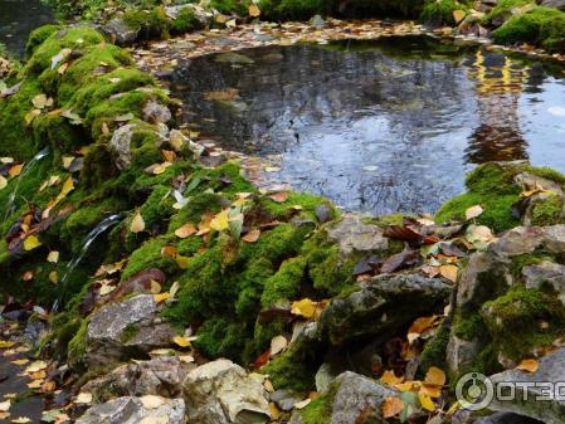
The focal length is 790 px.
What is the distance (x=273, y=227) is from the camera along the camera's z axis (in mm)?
5195

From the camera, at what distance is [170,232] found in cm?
577

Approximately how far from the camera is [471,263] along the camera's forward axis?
364 cm

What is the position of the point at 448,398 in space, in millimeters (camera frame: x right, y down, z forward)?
(719, 806, 3444)

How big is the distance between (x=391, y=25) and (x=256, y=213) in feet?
22.3

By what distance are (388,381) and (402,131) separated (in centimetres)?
347

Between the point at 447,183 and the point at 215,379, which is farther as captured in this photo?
the point at 447,183

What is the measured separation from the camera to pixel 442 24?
1109cm

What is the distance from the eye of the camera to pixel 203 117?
25.8 feet

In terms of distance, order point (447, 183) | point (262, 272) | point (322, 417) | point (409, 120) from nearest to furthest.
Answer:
point (322, 417) → point (262, 272) → point (447, 183) → point (409, 120)

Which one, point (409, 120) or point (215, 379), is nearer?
point (215, 379)

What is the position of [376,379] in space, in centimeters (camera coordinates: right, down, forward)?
(46, 82, 390)

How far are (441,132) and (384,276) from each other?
3.13 metres

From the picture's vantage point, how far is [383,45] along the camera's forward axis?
32.9 feet

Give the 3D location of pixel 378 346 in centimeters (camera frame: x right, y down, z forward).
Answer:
(49, 70, 411)

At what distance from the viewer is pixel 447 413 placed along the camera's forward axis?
3291 mm

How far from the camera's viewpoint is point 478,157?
6.17m

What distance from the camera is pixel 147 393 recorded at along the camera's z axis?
4.42 meters

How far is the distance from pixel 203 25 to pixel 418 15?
323cm

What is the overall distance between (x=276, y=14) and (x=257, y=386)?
915 cm

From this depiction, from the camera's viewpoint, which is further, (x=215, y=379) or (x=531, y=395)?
(x=215, y=379)

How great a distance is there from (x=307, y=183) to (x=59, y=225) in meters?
2.29

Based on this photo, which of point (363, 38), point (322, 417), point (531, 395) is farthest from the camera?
point (363, 38)
